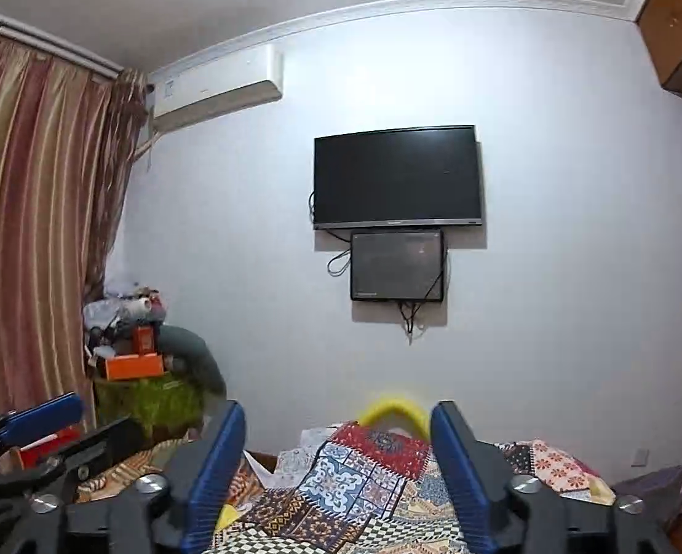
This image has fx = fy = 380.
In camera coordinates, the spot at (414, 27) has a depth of 1.6 m.
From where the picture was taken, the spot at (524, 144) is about 1.5 m away.
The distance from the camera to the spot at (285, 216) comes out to 1.8 m.
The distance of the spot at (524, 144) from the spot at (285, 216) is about 1.2 m.
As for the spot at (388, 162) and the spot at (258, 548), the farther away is the spot at (388, 162).
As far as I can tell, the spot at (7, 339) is 1.3 m from the camera.
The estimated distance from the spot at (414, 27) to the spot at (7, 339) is 2.5 m.
